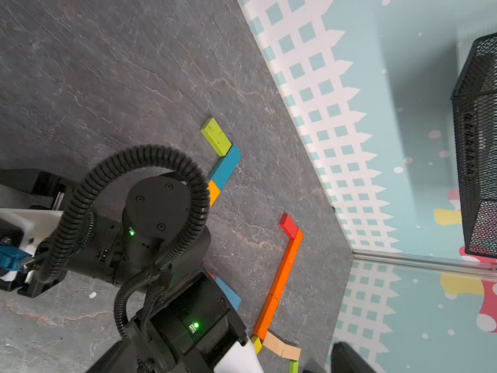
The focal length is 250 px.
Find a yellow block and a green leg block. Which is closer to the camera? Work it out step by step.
Yellow block: at (211, 131), depth ~ 43.6 cm
Green leg block: at (293, 363), depth ~ 65.1 cm
Depths: 43.6 < 65.1
Closer: yellow block
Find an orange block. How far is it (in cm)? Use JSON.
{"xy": [270, 304], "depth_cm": 57.0}
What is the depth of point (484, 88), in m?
0.331
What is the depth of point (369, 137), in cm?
63.1
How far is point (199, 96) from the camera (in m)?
0.434
